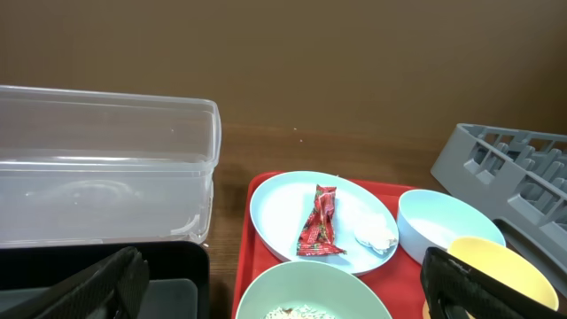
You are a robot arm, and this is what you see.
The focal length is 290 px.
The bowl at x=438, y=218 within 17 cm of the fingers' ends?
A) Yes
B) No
B) No
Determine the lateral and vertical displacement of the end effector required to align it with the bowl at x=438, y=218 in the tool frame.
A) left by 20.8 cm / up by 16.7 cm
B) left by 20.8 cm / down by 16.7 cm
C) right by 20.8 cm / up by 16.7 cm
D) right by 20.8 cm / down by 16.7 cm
D) right by 20.8 cm / down by 16.7 cm
